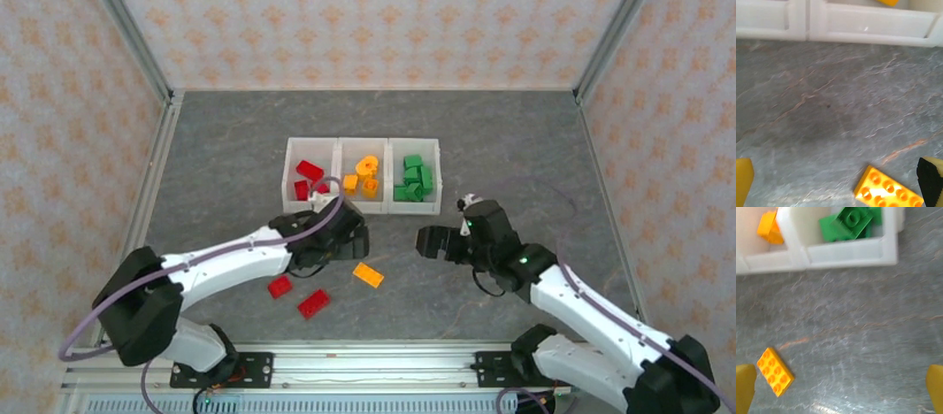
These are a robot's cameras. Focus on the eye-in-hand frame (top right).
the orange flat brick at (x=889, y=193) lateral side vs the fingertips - right
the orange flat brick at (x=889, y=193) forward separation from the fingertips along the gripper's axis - 3.7cm
